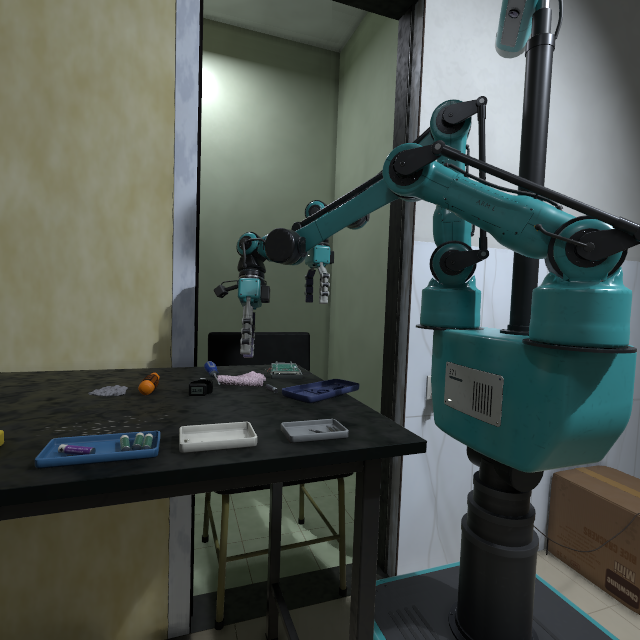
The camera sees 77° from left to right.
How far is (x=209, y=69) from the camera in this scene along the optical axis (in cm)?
235.8

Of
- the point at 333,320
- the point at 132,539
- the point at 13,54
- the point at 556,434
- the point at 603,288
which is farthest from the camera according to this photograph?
the point at 333,320

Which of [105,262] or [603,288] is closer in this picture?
[603,288]

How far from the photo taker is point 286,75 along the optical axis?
2.510 meters

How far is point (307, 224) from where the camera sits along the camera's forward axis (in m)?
1.009

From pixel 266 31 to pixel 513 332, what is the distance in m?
2.488

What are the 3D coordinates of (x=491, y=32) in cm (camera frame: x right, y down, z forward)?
(59.3, -99.4, 137.7)

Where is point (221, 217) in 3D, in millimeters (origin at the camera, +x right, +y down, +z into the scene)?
(-604, -629, 2441)

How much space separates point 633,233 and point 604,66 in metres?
1.434

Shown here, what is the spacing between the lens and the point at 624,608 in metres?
1.331

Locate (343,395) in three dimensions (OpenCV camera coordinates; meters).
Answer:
(0.049, 0.158, 0.835)

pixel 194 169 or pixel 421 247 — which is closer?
pixel 194 169

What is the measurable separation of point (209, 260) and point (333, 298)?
2.725 feet

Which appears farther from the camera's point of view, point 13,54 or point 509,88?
point 509,88

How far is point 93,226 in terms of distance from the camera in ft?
3.331

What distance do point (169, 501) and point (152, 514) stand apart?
0.054 meters

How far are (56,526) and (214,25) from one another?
262.9 centimetres

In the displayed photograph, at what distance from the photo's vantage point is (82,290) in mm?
1017

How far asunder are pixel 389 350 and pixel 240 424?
923 mm

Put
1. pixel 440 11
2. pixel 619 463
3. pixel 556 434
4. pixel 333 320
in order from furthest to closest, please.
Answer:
pixel 333 320
pixel 619 463
pixel 440 11
pixel 556 434

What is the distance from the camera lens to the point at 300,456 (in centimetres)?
51.7

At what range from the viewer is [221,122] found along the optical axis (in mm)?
2402

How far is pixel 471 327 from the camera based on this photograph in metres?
0.981
